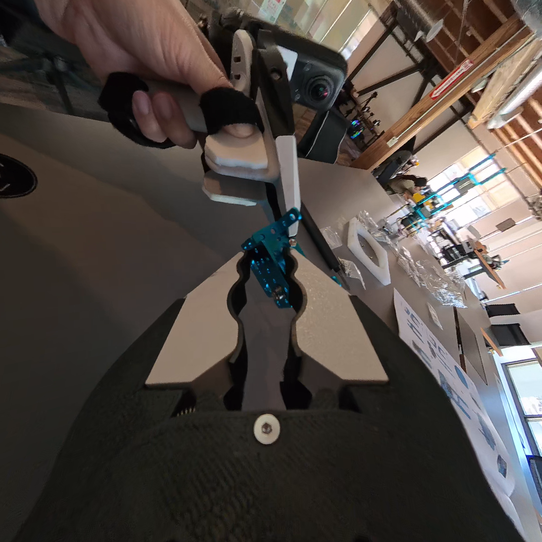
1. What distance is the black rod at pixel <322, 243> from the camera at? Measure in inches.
13.4 inches
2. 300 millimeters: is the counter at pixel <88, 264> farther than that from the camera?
No
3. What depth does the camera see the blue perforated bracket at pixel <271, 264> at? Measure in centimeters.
14.3 centimeters
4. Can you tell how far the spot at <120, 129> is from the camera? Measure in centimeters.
16.4 centimeters
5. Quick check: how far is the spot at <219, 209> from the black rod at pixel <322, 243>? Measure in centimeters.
16.3 centimeters
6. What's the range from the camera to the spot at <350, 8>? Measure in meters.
2.906 meters
